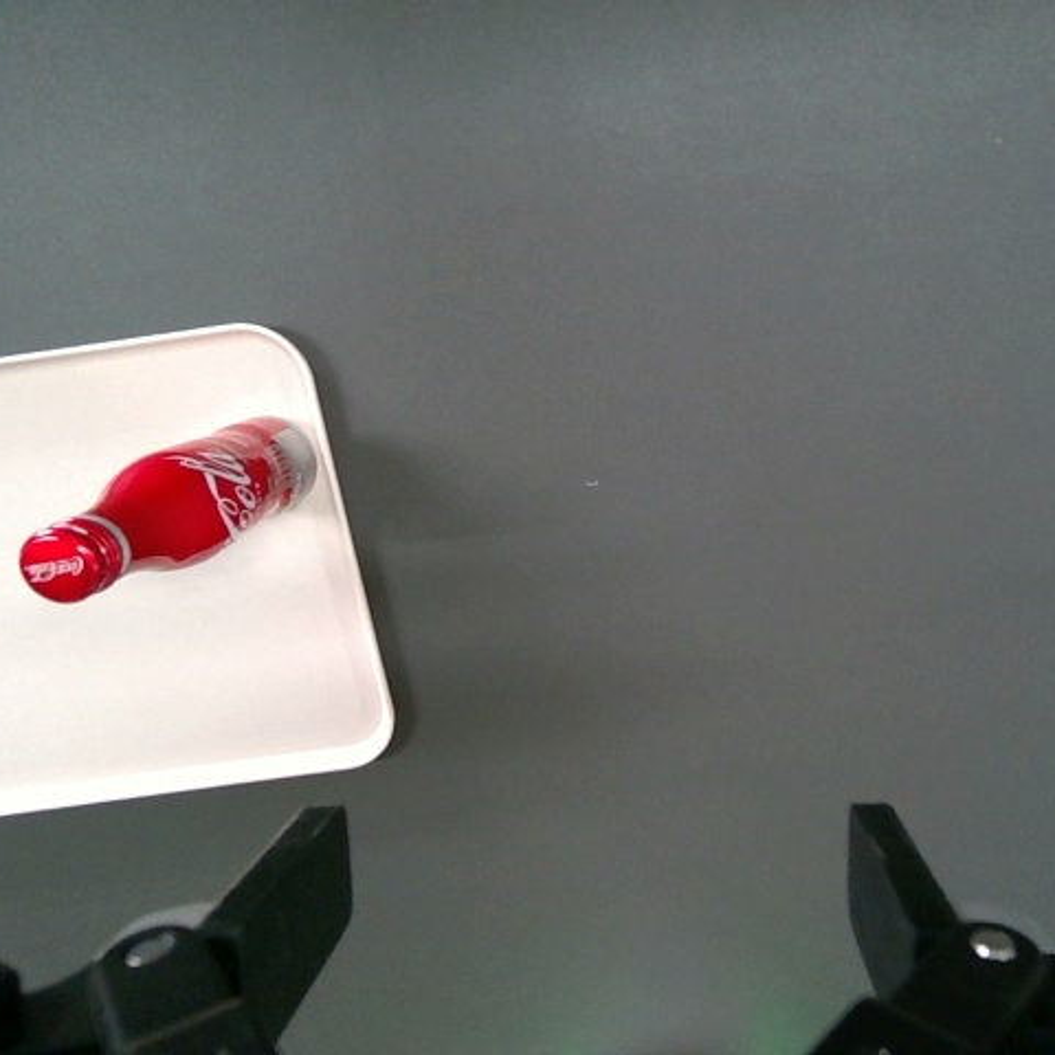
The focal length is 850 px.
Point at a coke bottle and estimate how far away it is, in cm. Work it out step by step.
Location: (185, 500)
Edges: (147, 455), (186, 563)
Span in the image = sqrt((186 - 147)^2 + (563 - 455)^2) = 115 px
True span ≈ 4.9 cm
Distance from the camera = focal length * true span / span in the image = 850 * 4.9 / 115 = 36.2 cm
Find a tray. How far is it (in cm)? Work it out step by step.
Location: (220, 671)
Edges: (104, 344), (165, 793)
Span in the image = sqrt((165 - 104)^2 + (793 - 344)^2) = 453 px
True span ≈ 26.9 cm
Distance from the camera = focal length * true span / span in the image = 850 * 26.9 / 453 = 50.5 cm
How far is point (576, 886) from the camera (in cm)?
54.7
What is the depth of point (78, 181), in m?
0.427
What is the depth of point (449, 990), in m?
0.564
